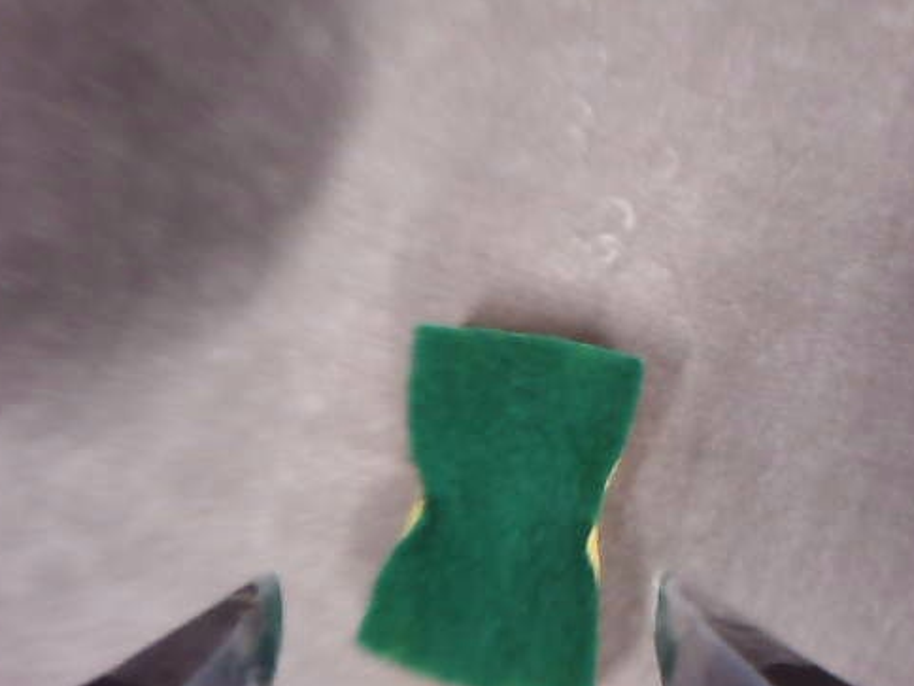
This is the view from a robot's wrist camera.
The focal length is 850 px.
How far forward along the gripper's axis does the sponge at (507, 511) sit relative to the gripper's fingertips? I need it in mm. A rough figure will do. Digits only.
96
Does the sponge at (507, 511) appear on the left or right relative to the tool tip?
right
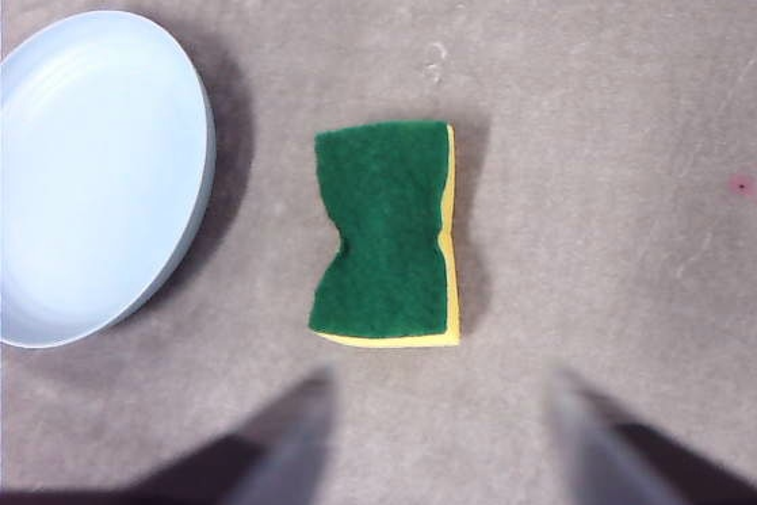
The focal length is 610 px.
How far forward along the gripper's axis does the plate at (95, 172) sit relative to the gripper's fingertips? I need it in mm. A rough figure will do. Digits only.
251
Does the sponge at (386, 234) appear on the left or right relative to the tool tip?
left
